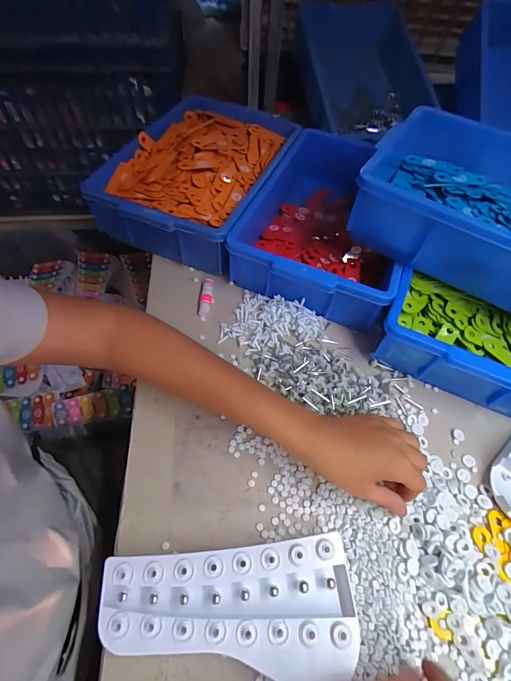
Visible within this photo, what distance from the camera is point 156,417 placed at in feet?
1.423

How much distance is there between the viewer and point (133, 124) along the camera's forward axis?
2.843ft

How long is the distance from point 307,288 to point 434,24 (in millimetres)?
1245

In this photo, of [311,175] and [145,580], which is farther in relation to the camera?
[311,175]

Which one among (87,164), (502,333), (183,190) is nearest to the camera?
(502,333)

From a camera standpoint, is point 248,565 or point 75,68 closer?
point 248,565

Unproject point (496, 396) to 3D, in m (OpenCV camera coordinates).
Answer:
(0.309, 0.072, 0.440)

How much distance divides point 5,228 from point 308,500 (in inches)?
46.05

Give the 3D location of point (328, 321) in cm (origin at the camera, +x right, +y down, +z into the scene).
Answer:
(11.4, -2.9, 53.7)

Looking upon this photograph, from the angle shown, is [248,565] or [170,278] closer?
[248,565]

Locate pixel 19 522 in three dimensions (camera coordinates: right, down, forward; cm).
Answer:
(-23.3, 18.0, 34.0)

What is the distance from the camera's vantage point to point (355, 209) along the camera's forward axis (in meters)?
0.455

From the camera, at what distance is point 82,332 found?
0.358m

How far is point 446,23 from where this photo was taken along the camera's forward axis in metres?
1.109

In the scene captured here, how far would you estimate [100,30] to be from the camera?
2.382 ft

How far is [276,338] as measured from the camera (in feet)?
1.665

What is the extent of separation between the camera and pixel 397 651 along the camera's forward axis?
32.7 centimetres

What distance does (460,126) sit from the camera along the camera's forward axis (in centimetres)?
54.0

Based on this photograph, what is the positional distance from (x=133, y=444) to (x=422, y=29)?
151.6 centimetres

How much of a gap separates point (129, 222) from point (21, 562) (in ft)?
1.432

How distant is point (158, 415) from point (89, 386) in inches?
20.76

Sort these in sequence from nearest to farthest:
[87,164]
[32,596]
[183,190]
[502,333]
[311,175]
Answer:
[32,596] → [502,333] → [183,190] → [311,175] → [87,164]

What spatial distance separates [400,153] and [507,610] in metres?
0.616
